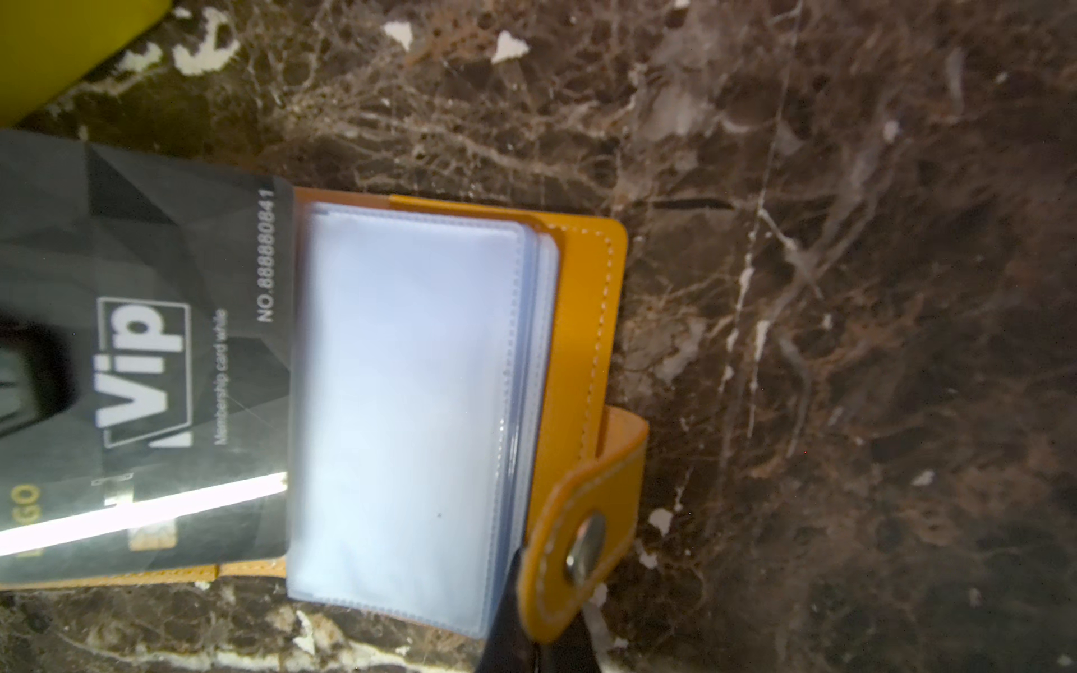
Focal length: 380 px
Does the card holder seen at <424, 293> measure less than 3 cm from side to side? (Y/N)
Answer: N
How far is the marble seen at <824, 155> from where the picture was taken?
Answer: 7.9 cm
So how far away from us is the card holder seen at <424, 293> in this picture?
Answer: 8.6 cm
